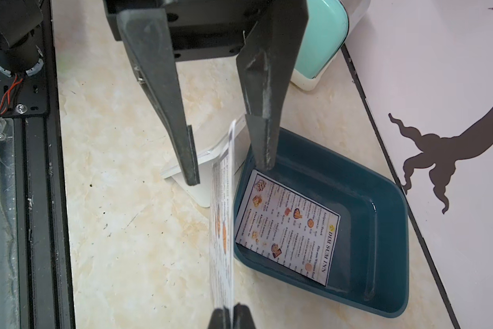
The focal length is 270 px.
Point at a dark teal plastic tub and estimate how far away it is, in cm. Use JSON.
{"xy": [369, 277], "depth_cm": 54.0}
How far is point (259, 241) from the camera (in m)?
0.494
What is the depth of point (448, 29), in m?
0.555
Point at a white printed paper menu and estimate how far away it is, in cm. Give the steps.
Pixel: (287, 228)
Endpoints: (273, 259), (304, 196)
Span in the image = sqrt((304 - 273)**2 + (259 - 196)**2) = 70 px
True span ~ 13.9 cm
Distance = focal length * true span / span in the image = 270 * 13.9 / 70 = 53.6 cm
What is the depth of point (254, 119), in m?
0.166
